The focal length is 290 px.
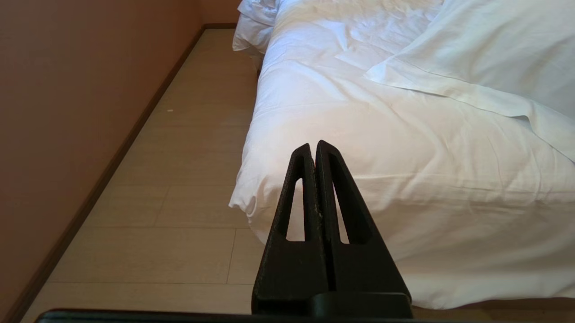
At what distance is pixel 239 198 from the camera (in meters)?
0.464

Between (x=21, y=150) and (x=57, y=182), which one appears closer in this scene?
(x=21, y=150)

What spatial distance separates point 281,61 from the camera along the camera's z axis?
25.97 inches

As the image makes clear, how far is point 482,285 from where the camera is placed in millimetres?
505

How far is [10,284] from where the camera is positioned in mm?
805

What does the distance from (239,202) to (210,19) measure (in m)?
2.509

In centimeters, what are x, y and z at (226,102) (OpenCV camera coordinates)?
(-34.0, -35.1, 161.5)

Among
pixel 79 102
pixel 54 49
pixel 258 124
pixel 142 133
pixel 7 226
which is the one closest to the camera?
pixel 258 124

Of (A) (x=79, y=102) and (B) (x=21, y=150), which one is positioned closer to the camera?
(B) (x=21, y=150)

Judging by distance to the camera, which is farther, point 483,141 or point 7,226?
point 7,226

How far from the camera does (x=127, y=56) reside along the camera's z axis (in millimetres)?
1364

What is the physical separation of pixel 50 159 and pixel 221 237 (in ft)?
2.014

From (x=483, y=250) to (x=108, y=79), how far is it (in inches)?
55.78

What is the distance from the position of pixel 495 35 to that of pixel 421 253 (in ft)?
1.212

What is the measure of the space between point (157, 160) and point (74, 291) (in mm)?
581

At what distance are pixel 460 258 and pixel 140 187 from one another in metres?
1.127

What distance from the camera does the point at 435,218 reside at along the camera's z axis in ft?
1.430

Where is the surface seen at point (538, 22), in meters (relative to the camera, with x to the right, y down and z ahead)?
(0.361, -0.205, 0.410)

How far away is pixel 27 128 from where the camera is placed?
85.9 cm

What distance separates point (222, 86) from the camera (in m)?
1.740

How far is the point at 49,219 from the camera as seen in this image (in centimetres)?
93.0

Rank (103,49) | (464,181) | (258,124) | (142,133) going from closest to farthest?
(464,181)
(258,124)
(103,49)
(142,133)

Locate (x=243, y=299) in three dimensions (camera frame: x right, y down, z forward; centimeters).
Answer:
(-12.8, 39.3, 84.1)
